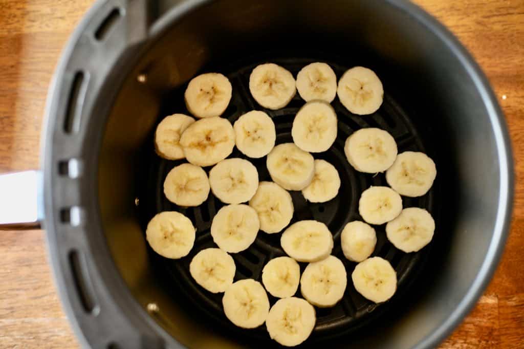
- how wide the sliced banana at 324,282 is?
- 0.031 metres
- How wide must the gripper open to fit around the banana slice at 208,141?
A) 0.032 metres
B) 0.015 metres
- A)
- what's the real distance the banana slice at 208,141 to the sliced banana at 324,282
A) 0.108 metres
B) 0.182 metres
- A)
- How far does the camera sit from the sliced banana at 324,282?
A) 0.134 metres
B) 0.241 metres
C) 0.432 metres
D) 0.773 metres
- C)
